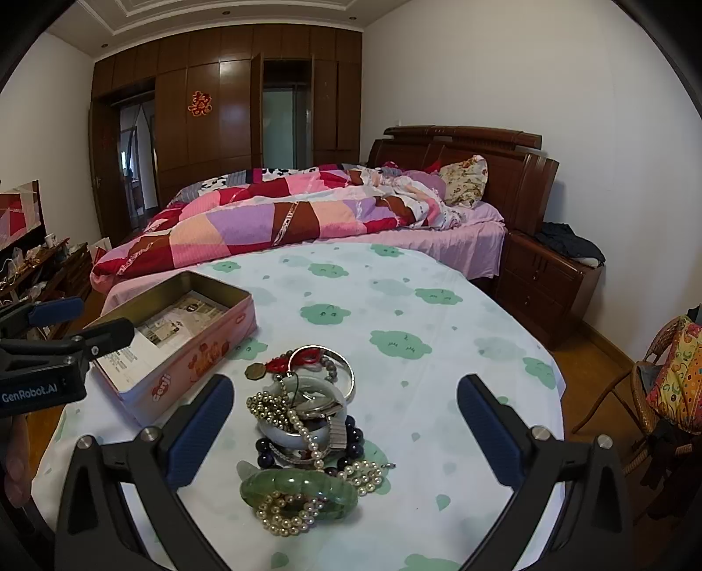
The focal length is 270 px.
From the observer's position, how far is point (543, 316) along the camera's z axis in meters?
1.11

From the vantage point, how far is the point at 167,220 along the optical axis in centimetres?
112.1

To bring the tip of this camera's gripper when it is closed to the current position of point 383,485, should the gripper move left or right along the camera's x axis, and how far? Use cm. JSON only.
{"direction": "right", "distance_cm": 2.9}

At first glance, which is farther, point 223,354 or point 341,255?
point 341,255

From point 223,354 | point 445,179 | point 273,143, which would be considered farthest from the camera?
point 273,143

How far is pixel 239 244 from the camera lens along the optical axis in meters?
0.88

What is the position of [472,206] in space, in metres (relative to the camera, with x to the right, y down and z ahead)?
(0.748, -0.540, 1.360)

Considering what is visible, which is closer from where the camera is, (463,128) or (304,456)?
(304,456)

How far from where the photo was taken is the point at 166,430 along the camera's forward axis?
0.07 metres

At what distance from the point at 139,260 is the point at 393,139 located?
2510mm

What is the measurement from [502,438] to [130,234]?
437.3 centimetres

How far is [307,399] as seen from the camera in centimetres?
21.6

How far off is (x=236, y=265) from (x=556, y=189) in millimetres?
1741

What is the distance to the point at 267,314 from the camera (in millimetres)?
352

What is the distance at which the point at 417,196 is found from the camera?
1.25m

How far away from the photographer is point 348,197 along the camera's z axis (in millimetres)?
1191

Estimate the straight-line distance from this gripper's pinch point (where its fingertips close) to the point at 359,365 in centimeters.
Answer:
15.0

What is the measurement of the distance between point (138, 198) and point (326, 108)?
3357 millimetres

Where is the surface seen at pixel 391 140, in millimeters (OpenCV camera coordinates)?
(498, -1623, 2374)

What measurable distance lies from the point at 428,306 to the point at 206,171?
3.31 m

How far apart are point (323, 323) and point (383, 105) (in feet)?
10.59

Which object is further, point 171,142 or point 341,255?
point 171,142

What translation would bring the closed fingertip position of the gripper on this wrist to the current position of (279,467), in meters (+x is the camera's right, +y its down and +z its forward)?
(-0.049, 0.088, 0.040)

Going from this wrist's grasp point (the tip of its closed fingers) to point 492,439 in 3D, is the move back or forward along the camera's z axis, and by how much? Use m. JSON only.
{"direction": "back", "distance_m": 0.057}

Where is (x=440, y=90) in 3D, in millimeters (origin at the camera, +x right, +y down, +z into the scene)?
(861, -1848, 1721)

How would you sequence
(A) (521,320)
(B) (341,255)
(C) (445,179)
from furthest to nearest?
(C) (445,179) > (A) (521,320) > (B) (341,255)

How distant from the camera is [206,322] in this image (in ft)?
1.07
